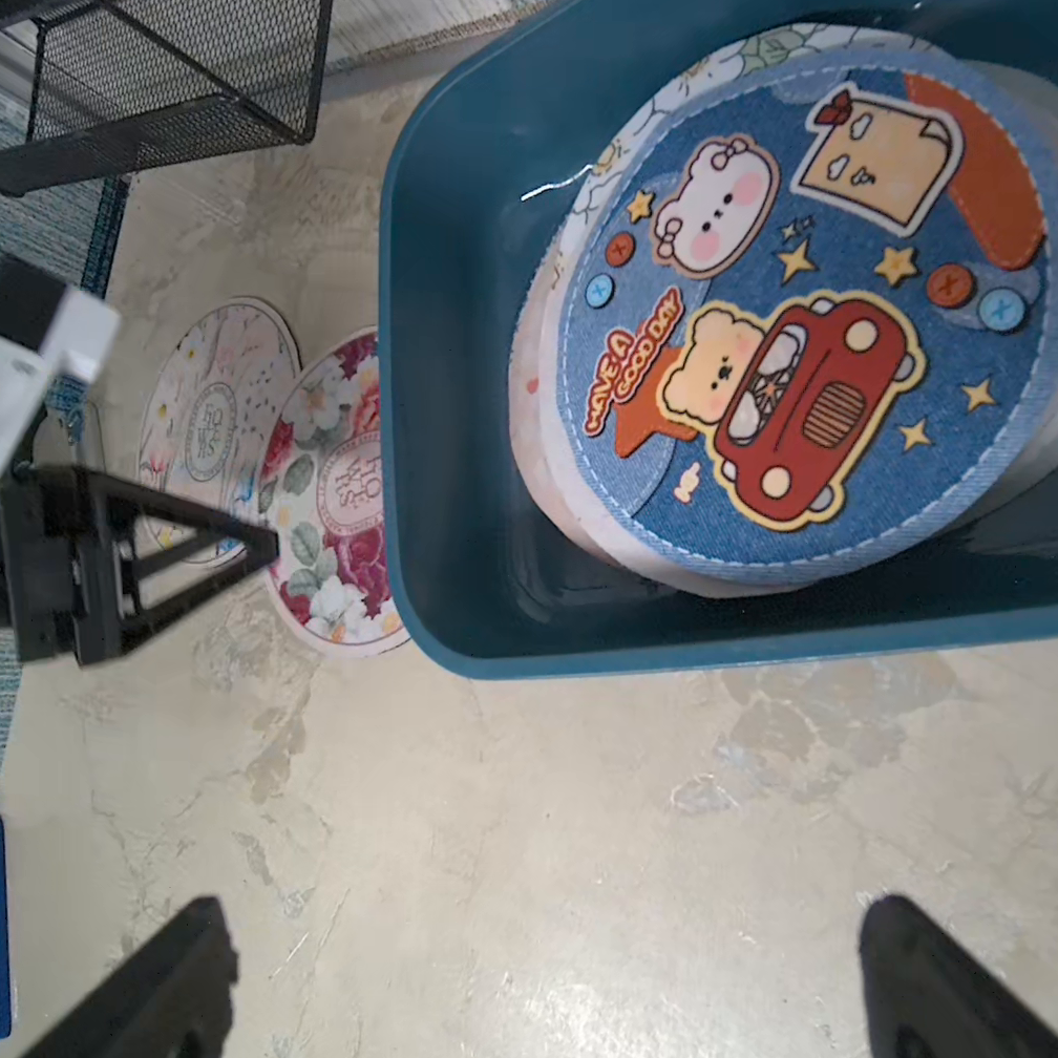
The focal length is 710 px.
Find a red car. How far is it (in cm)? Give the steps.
Position in the image: (828, 374)
Opposite edges: (748, 367), (869, 442)
Size in the image = √((869 − 748)² + (442 − 367)²) = 142 px
Actual size ≈ 5.0 cm
Depth = focal length × actual size / size in the image = 710 × 5.0 / 142 = 25.0 cm
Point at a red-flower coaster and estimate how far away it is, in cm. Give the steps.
Position in the image: (324, 469)
Opposite edges: (310, 367), (341, 653)
Size in the image = √((341 − 310)² + (653 − 367)²) = 288 px
Actual size ≈ 17.1 cm
Depth = focal length × actual size / size in the image = 710 × 17.1 / 288 = 42.2 cm
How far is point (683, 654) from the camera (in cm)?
22.3
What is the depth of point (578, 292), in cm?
31.2
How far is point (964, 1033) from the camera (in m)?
0.07
